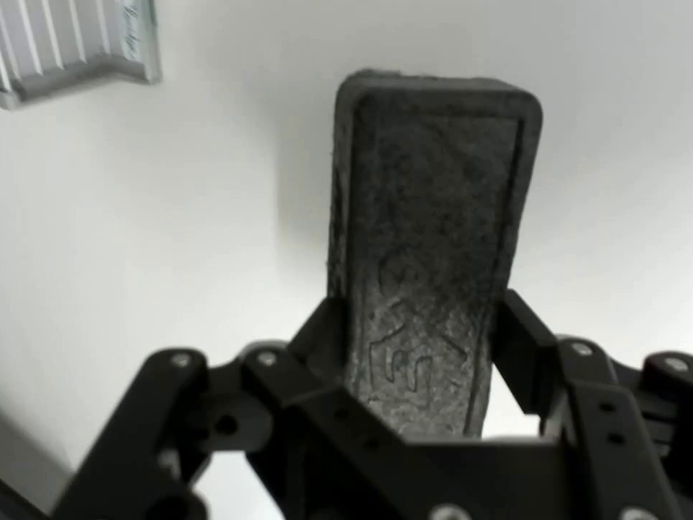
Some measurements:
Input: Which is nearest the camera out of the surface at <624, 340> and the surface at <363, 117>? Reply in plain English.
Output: The surface at <363, 117> is closer to the camera.
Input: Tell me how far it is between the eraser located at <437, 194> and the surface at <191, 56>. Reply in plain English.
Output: That's roughly 17.1 cm.
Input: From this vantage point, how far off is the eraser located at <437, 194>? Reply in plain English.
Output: Estimated at 14.2 cm.
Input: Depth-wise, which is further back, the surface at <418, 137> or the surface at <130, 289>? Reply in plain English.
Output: That would be the surface at <130, 289>.
